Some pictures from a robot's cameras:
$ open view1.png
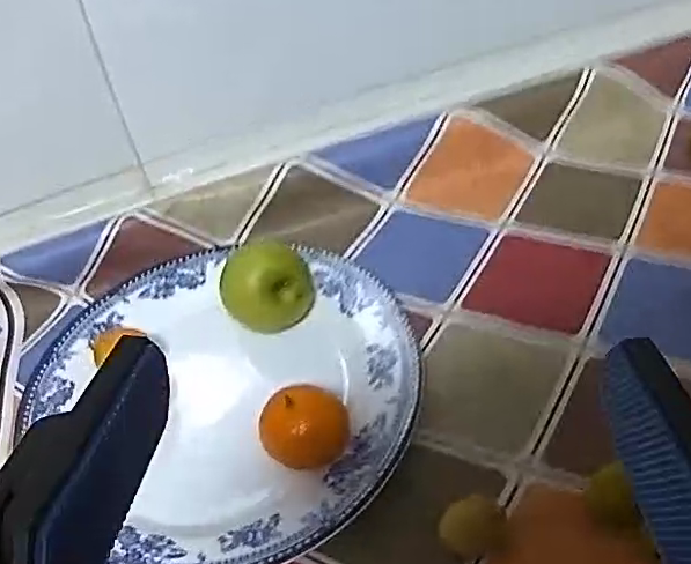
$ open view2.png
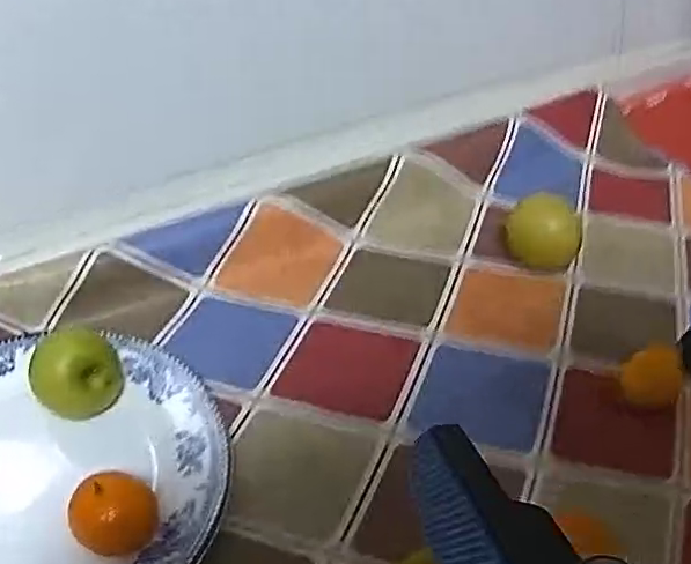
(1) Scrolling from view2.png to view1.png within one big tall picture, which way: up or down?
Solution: Down
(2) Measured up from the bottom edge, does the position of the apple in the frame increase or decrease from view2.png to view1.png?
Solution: Increase
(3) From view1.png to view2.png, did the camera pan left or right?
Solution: Right
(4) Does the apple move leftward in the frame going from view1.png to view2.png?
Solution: Yes
